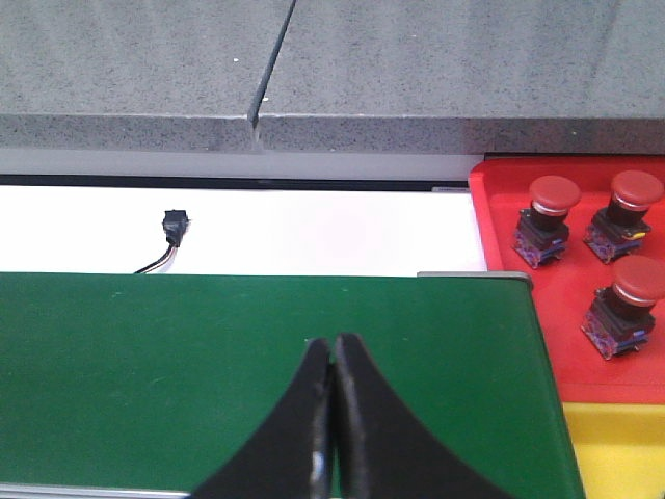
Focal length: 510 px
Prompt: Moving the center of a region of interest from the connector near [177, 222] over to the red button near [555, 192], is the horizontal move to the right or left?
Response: right

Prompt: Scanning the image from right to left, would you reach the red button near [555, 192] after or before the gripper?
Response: before

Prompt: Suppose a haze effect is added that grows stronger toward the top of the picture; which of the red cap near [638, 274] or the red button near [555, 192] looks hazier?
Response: the red button

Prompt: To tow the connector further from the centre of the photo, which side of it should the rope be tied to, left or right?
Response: left

